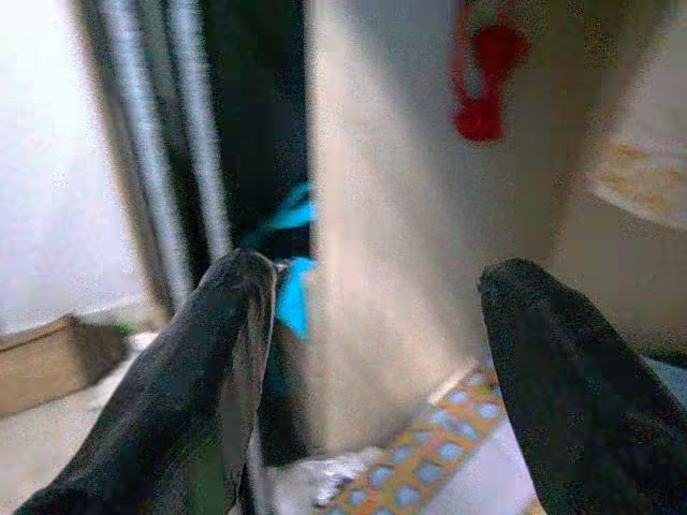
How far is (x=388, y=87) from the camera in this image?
37.4 cm

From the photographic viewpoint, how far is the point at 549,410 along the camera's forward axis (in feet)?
0.23

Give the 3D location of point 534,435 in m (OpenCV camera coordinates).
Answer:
(0.033, 0.032, 0.076)

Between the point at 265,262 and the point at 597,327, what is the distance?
61 millimetres

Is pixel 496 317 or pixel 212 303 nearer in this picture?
pixel 212 303

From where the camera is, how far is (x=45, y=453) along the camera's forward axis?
91.6 cm

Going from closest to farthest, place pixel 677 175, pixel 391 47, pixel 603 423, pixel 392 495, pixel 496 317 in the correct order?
1. pixel 603 423
2. pixel 496 317
3. pixel 677 175
4. pixel 391 47
5. pixel 392 495

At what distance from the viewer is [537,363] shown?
0.239 ft

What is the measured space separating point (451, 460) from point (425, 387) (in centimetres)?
13.7

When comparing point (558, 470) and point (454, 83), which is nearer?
point (558, 470)

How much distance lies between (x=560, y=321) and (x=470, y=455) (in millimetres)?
475

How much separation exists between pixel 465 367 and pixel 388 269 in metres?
0.23

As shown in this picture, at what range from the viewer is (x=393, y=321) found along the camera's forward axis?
0.53m

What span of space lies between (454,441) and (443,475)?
0.05 metres

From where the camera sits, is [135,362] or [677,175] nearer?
[135,362]

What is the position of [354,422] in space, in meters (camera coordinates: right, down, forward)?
(0.016, 0.224, 0.577)

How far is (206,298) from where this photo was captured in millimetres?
72

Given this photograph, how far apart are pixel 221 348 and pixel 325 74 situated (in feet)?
1.08

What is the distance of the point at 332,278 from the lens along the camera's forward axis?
448 mm

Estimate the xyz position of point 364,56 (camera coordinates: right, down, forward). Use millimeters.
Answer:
(17, -162, 354)

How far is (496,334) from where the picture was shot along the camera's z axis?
9.3 cm

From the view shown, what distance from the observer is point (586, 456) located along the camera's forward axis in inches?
2.39

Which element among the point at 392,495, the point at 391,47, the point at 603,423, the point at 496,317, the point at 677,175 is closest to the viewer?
the point at 603,423
